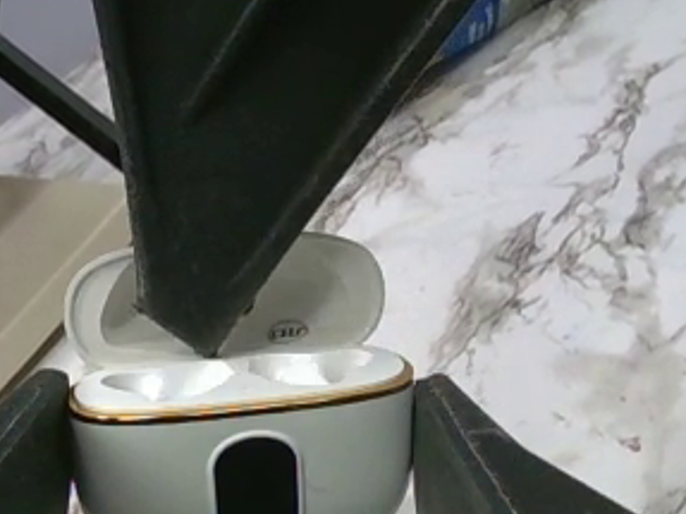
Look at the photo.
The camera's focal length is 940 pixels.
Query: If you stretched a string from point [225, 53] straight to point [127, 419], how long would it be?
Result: Roughly 5.3 cm
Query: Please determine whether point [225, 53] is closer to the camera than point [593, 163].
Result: Yes
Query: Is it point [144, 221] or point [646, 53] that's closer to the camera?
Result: Point [144, 221]
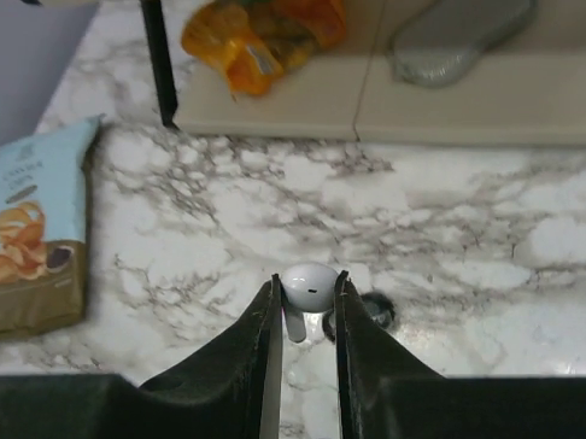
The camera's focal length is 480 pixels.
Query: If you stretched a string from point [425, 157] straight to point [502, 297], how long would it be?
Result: Roughly 15.7 cm
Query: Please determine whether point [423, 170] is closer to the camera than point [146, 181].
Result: Yes
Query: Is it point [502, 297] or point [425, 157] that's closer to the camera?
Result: Point [502, 297]
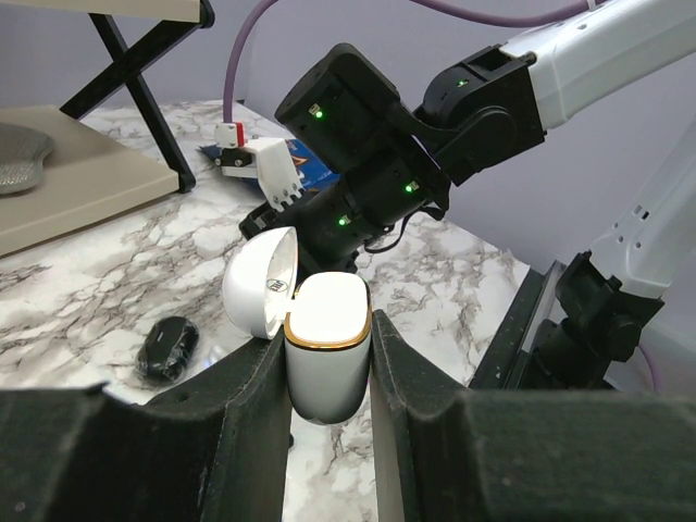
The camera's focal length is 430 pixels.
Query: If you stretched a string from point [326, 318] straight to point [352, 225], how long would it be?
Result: Roughly 20.9 cm
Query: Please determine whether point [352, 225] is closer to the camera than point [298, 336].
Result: No
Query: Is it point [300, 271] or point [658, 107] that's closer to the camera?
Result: Point [300, 271]
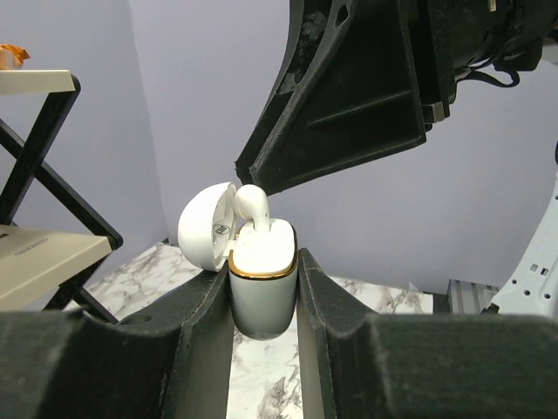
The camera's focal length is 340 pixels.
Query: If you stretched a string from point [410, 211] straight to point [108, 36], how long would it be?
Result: Roughly 74.2 cm
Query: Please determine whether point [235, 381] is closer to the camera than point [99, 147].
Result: Yes
